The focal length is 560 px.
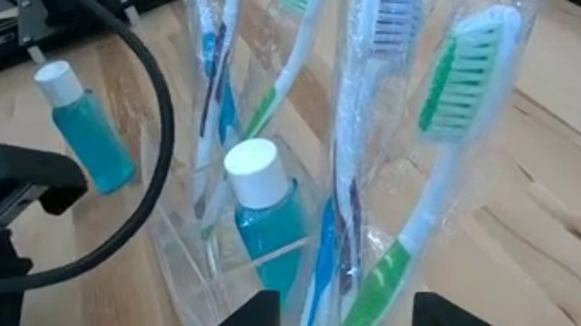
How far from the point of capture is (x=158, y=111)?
45.9cm

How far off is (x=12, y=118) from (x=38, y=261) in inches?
8.15

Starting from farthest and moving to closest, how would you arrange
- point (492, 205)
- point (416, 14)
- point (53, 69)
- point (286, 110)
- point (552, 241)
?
1. point (286, 110)
2. point (53, 69)
3. point (492, 205)
4. point (552, 241)
5. point (416, 14)

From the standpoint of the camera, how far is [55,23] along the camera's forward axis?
591 millimetres

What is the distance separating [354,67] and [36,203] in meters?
0.323

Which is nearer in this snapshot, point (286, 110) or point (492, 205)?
point (492, 205)

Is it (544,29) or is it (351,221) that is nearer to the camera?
(351,221)

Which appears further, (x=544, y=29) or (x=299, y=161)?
(x=544, y=29)

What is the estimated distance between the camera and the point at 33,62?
23.28 inches

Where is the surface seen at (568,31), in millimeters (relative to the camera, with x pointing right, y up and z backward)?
(203, 95, -412)

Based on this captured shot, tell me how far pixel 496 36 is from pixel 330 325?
121 millimetres

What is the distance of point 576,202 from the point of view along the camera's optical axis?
29.3cm

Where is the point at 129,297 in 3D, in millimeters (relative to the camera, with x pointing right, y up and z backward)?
(-94, -79, -314)

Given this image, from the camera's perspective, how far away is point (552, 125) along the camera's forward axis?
13.41 inches

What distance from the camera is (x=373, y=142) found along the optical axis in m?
0.171

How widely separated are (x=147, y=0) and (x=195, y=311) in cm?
41.9

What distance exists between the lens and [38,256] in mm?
361

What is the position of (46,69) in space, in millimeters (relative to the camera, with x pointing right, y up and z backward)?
(-153, 58, -355)

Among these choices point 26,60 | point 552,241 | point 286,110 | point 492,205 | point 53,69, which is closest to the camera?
point 552,241

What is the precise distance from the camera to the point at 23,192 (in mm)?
248

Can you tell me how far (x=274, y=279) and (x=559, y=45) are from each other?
0.922ft

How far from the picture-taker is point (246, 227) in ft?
0.791

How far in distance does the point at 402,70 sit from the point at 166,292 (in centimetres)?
20.6
